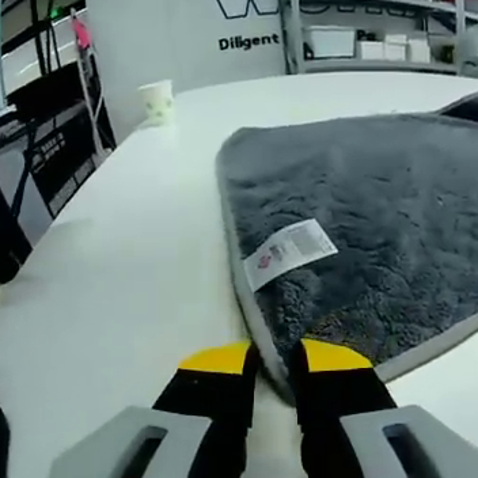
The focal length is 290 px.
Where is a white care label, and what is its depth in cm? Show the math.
Position in the image: (299, 243)
Edge pixels: (244, 271), (324, 233)
Span in the image = sqrt((324 - 244)^2 + (271 - 233)^2) = 89 px
Physical span: about 5.5 cm
Depth = focal length * physical span / span in the image = 290 * 5.5 / 89 = 17.9 cm
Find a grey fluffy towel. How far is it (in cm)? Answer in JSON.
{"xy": [450, 208], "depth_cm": 19.2}
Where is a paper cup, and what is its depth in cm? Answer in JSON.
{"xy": [158, 97], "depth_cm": 48.7}
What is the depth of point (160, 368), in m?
0.121
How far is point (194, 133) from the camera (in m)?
0.433
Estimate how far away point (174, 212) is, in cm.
24.0
